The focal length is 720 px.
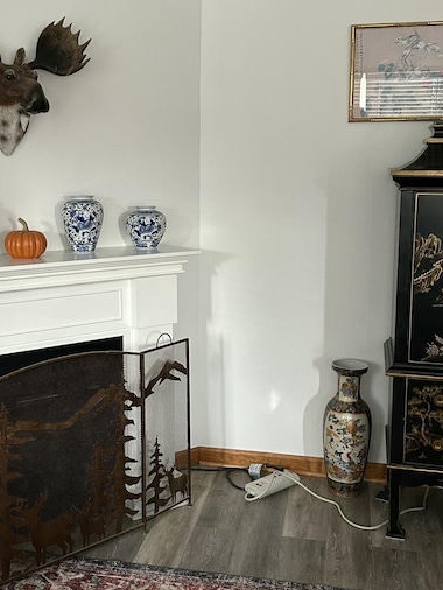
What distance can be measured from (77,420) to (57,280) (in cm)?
53

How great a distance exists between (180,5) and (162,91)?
0.40 m

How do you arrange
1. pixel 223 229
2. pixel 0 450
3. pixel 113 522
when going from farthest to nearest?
pixel 223 229 → pixel 113 522 → pixel 0 450

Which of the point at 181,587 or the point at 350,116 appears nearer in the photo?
the point at 181,587

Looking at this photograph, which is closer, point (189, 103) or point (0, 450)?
point (0, 450)

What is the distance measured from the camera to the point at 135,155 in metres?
3.19

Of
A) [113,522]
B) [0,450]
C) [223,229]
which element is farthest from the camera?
[223,229]

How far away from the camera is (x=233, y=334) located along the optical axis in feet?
11.6

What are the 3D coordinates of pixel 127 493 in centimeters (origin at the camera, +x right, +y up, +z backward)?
(-38, -80, -292)

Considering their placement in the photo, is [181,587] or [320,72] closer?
[181,587]

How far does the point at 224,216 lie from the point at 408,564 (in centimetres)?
168

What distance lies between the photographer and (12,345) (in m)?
2.69

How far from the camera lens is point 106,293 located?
292 cm

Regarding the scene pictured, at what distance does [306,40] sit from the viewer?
3.22 meters

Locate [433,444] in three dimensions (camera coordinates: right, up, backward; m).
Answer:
(0.83, -0.58, -2.89)

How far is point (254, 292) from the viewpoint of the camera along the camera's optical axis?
11.4ft

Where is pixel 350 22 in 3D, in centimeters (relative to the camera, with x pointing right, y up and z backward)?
(58, 122, -317)

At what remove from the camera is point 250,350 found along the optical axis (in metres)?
3.52

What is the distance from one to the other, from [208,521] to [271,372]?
790 mm

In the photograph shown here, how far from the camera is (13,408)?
251 centimetres

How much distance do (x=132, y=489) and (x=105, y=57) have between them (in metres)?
1.84

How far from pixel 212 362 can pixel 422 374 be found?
3.66ft

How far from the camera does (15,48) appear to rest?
281 cm
